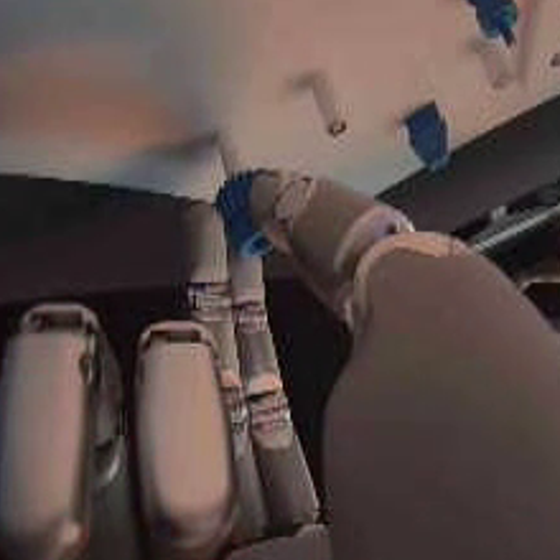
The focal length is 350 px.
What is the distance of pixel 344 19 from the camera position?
3.88 inches

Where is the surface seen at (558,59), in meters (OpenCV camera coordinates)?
(0.135, -0.095, 0.126)

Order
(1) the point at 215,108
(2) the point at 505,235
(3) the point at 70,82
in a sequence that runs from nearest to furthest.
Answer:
(3) the point at 70,82 → (1) the point at 215,108 → (2) the point at 505,235

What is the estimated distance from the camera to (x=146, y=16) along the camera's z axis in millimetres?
76

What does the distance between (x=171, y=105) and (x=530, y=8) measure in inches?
5.38

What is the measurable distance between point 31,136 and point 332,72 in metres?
0.102

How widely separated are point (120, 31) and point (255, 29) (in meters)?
0.037

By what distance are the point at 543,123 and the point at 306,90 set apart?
22.6cm

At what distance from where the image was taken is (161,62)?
3.56 inches

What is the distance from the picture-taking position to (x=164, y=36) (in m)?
0.083

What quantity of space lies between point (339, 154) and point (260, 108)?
2.63 inches

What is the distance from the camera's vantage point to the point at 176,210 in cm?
17.2

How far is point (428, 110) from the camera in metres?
0.159

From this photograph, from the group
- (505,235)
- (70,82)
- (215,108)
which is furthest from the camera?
(505,235)

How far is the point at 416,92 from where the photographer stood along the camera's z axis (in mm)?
148

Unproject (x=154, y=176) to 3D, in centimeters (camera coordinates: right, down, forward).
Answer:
(-5.2, -3.5, 13.8)

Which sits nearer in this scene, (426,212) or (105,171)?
(105,171)

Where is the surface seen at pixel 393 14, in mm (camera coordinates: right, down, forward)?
(35, -73, 100)

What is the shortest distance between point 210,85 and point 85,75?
3.9 cm

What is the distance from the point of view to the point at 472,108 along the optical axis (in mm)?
174

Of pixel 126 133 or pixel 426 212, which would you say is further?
pixel 426 212

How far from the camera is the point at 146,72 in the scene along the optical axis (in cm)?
9.1

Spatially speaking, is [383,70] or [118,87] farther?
[383,70]
